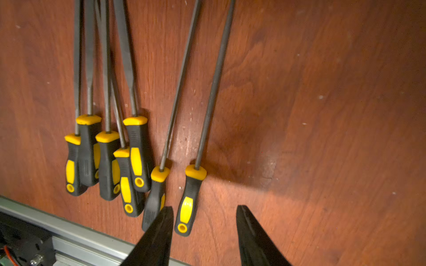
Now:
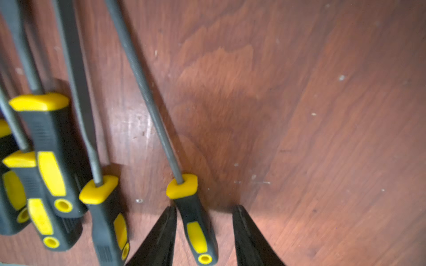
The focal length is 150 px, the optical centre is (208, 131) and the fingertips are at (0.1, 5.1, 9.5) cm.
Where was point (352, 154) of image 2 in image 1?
[348, 156]
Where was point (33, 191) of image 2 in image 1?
[124, 172]
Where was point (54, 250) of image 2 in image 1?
[129, 215]
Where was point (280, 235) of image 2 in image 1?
[296, 233]
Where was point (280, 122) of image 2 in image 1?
[278, 129]
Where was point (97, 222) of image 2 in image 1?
[154, 195]
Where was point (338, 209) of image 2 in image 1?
[350, 209]
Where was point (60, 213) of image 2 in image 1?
[136, 187]
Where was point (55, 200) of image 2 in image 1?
[135, 178]
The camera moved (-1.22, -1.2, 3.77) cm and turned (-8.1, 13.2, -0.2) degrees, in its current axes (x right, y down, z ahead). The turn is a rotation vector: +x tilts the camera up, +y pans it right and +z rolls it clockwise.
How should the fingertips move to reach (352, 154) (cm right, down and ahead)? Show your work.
Same point in image 1: (348, 156)
Lens distortion: small
Without the rotation = (348, 156) rotated by (8.1, -13.2, 0.2) degrees = (293, 133)
Parallax in x = 293 − 352 = -59 px
Pixels from centre = 293 − 208 = 85 px
Depth = (focal length × move right − pixels from centre × move ahead) / parallax = (150 × (-1.22) − 85 × 3.77) / (-59) = (-183 − 320.45) / (-59) = -503.45 / (-59) = 8.5 cm
Right of the camera ≈ 8.3 cm
Down from the camera ≈ 1.2 cm
Offset = (right, down, depth) − fingertips = (8.3, 1.2, 8.5) − (0.1, 5.1, 9.5) = (8.2, -3.9, -1.0) cm
Between the fingers? no
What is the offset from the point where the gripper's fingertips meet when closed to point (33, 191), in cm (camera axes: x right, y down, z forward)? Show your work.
Same point in image 1: (124, 172)
Lens distortion: small
Without the rotation = (124, 172) rotated by (8.1, -13.2, 0.2) degrees = (75, 155)
Parallax in x = 75 − 33 = 42 px
Pixels from centre = 75 − 208 = -133 px
Depth = (focal length × move right − pixels from centre × move ahead) / parallax = (150 × (-1.22) − (-133) × 3.77) / 42 = (-183 − (-501.41)) / 42 = 318.41 / 42 = 7.6 cm
Right of the camera = (x − centre x) × depth / focal length = (33 − 208) × 7.6 / 150 = -8.9 cm
Down from the camera = (y − centre y) × depth / focal length = (191 − 131) × 7.6 / 150 = 3.0 cm
Offset = (right, down, depth) − fingertips = (-8.9, 3.0, 7.6) − (0.1, 5.1, 9.5) = (-9.0, -2.1, -1.9) cm
Between the fingers? no
